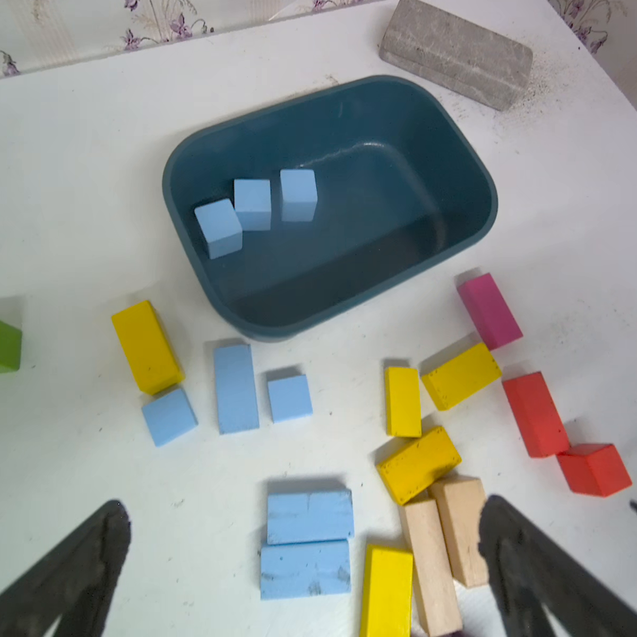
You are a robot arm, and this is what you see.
Which direction in the image, down or up, should the yellow block at (137, 324) be moved toward the blue building block at (215, 215)? up
Is the yellow block at (137, 324) narrow enough relative to a 6.1 centimeters gripper opening? Return a boolean. true
If the camera stays put, does the yellow block at (137, 324) need to go right or left to end up horizontally centred? right
